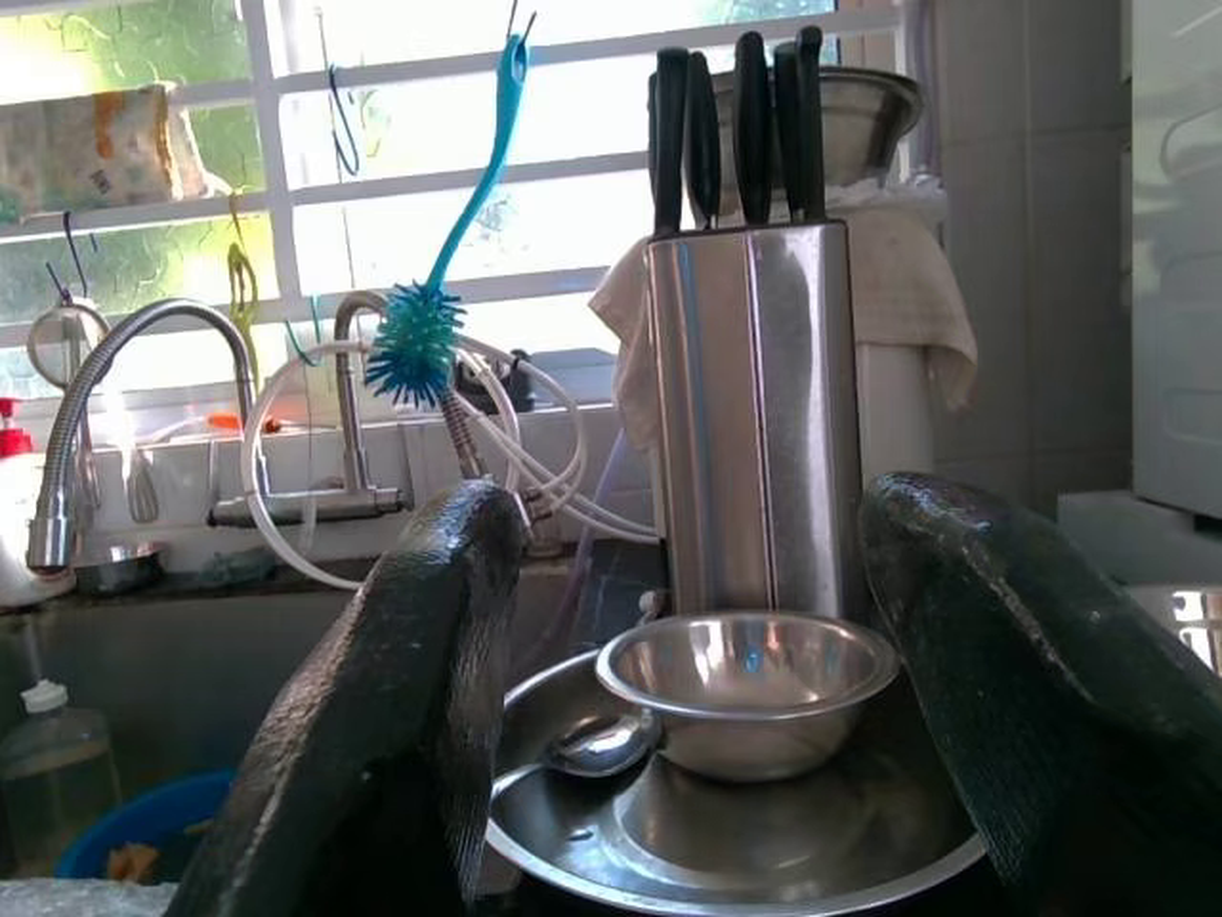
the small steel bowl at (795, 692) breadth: 0.096 m
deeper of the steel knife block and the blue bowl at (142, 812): the blue bowl
